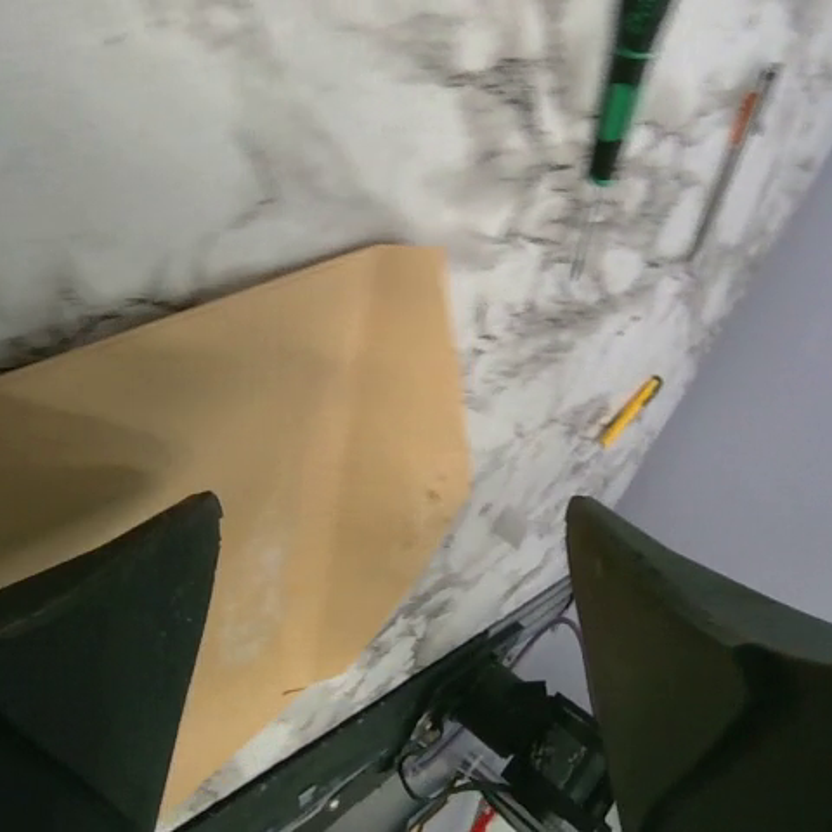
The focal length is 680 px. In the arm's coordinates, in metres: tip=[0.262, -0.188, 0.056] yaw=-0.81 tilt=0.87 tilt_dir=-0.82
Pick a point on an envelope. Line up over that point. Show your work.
Envelope: at (299, 397)
Where the gripper would land: (252, 408)
Gap right in the picture: about 0.014 m
Gap up in the picture: about -0.010 m
Picture right, in the arm's axes = (cos(yaw), sin(yaw)) = (cos(-0.81), sin(-0.81)) = (0.689, -0.724)
Picture up, in the arm's axes = (-sin(yaw), cos(yaw)) = (0.724, 0.689)
Move = gap right * picture right + gap up * picture up = 0.014 * (0.689, -0.724) + (-0.010) * (0.724, 0.689) = (0.002, -0.017) m
New position = tip + move = (0.262, -0.188) + (0.002, -0.017) = (0.264, -0.205) m
Distance to move = sqrt(0.002^2 + (-0.017)^2) = 0.017 m
Lined up already (within 0.02 m)? 0.017 < 0.02, so yes
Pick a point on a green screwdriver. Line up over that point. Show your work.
Green screwdriver: at (637, 30)
Where the gripper would land: (252, 408)
Gap right in the picture: about 0.164 m
Gap up in the picture: about 0.042 m
Picture right, in the arm's axes = (cos(yaw), sin(yaw)) = (cos(-0.81), sin(-0.81)) = (0.689, -0.724)
Picture up, in the arm's axes = (-sin(yaw), cos(yaw)) = (0.724, 0.689)
Move = gap right * picture right + gap up * picture up = 0.164 * (0.689, -0.724) + 0.042 * (0.724, 0.689) = (0.143, -0.090) m
New position = tip + move = (0.262, -0.188) + (0.143, -0.090) = (0.405, -0.278) m
Distance to move = sqrt(0.143^2 + (-0.090)^2) = 0.169 m
Lined up already (within 0.02 m)? 0.169 >= 0.02, so no
